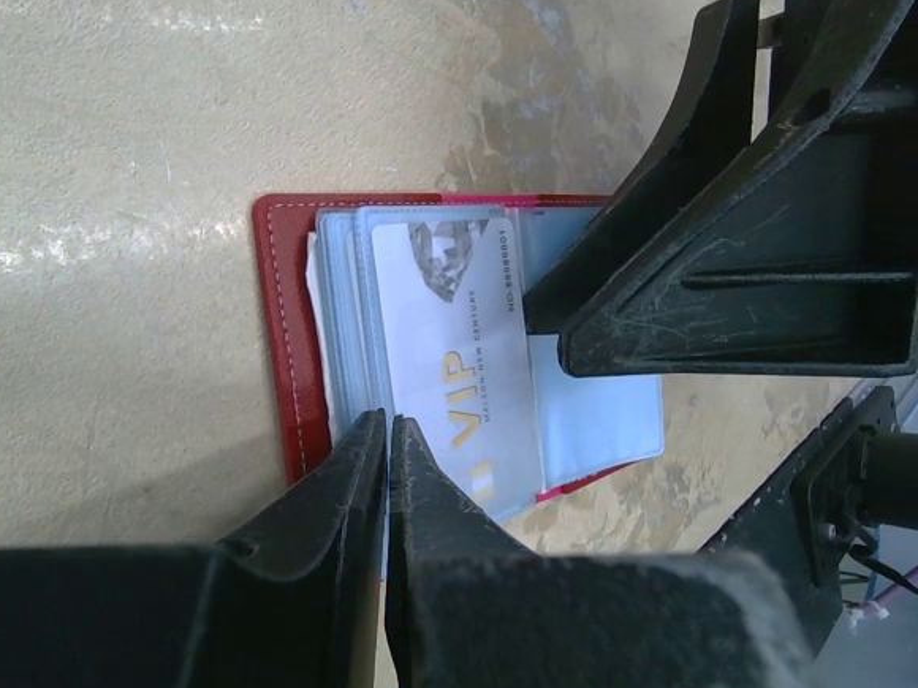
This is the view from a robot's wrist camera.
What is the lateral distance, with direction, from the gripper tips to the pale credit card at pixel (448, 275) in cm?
1.6 centimeters to the right.
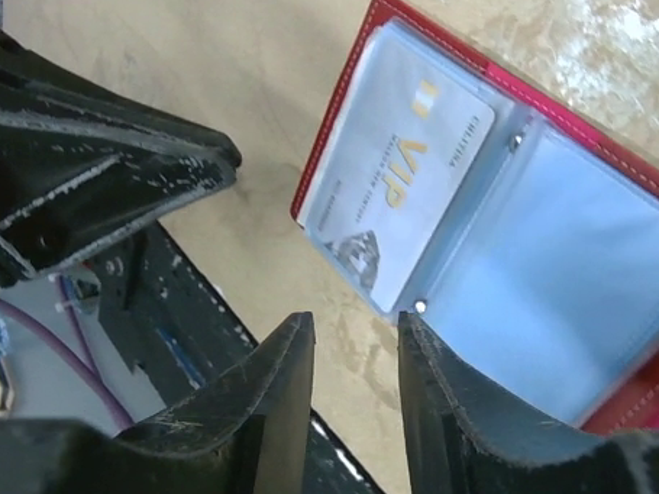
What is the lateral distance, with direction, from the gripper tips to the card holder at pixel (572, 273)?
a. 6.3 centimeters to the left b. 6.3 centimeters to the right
b.
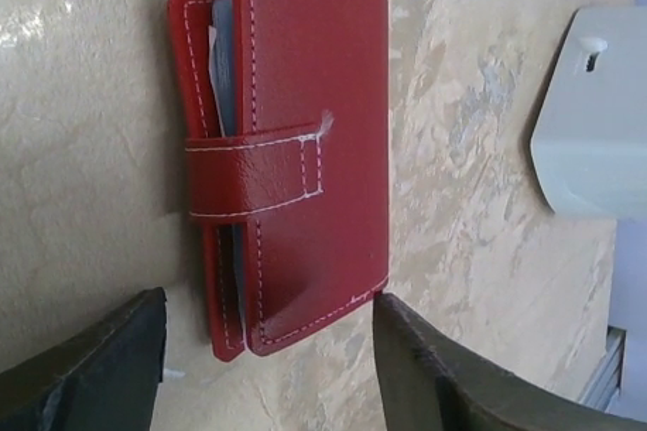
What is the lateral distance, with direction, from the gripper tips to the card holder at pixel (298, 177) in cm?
0.9 centimeters to the right.
